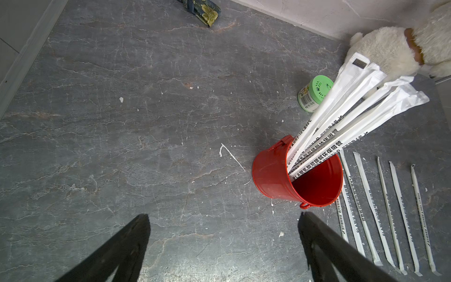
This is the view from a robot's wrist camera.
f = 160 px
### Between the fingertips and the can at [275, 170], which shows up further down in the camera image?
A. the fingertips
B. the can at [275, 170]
A

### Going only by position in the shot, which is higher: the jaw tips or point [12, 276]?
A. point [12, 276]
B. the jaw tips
B

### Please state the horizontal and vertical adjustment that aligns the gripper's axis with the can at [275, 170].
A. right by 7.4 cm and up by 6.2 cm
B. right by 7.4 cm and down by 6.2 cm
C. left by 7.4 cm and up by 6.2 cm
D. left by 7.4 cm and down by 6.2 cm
B

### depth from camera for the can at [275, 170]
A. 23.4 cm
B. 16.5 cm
A

